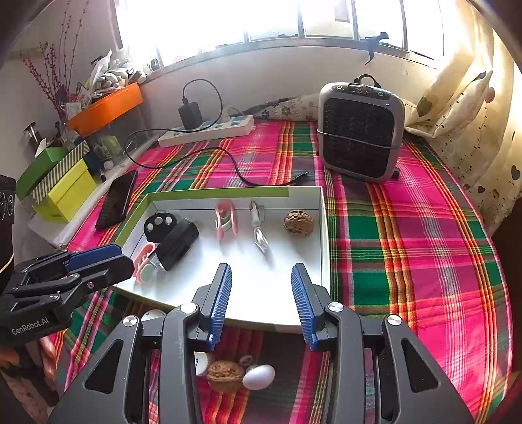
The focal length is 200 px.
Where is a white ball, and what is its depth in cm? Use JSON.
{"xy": [258, 377], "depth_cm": 10.8}
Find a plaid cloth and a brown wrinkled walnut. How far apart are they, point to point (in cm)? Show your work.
Plaid cloth: pixel (412, 250), depth ≈ 17.2 cm
Brown wrinkled walnut: pixel (298, 222), depth ≈ 19.3 cm
Gap across the image ≈ 13.4 cm
Depth gap = 19.3 − 17.2 = 2.1 cm
Distance = √(gap across the image² + depth gap²) = √(13.4² + 2.1²) = 13.6 cm
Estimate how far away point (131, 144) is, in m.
0.51
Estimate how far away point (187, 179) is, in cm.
33.0
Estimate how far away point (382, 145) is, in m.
0.20
